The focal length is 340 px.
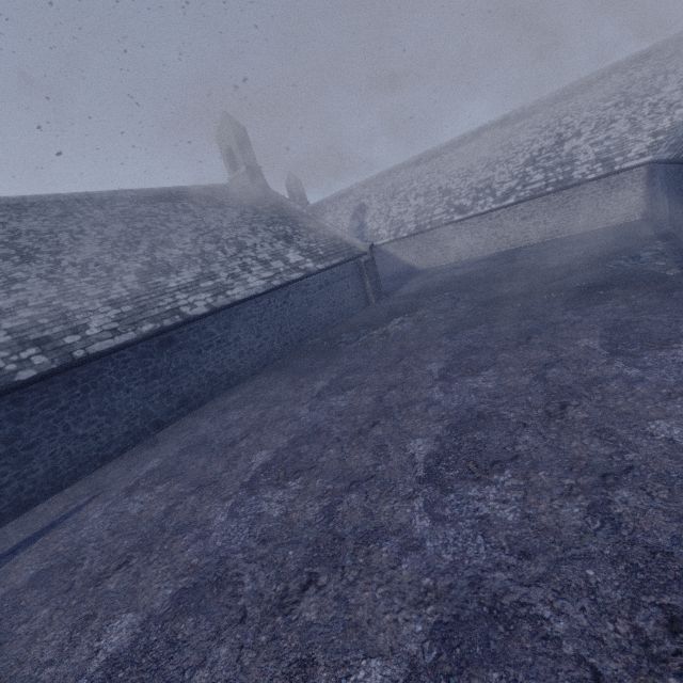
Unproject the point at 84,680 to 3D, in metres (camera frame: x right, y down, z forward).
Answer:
(-2.80, 3.70, 3.73)

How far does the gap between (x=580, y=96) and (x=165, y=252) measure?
1078 inches

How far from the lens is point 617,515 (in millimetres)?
3627

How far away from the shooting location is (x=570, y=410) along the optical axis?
548 centimetres

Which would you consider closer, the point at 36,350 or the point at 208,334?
the point at 36,350

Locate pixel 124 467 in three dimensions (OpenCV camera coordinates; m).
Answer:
(-5.55, 3.23, 8.73)

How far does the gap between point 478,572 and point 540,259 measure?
1713 centimetres

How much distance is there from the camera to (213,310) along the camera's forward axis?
1196 centimetres

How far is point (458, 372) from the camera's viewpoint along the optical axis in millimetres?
7973

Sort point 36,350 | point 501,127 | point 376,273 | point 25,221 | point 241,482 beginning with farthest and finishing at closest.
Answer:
point 501,127, point 376,273, point 25,221, point 36,350, point 241,482

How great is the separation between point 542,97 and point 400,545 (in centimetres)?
3124

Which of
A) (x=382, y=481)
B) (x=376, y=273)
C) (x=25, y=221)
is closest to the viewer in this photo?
(x=382, y=481)

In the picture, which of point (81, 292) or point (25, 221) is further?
point (25, 221)

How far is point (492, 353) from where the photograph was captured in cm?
838

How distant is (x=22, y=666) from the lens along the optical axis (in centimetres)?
413

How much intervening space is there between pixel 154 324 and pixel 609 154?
24860 millimetres

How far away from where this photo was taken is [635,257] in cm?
1230

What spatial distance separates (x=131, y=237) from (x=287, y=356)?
25.5 feet

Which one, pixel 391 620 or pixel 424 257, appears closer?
pixel 391 620

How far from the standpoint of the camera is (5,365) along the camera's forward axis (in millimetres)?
8211

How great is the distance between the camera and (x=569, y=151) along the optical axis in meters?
21.0

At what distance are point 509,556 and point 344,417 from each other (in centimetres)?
442

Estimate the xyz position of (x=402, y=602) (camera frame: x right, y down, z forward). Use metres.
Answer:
(0.62, 2.65, 3.47)
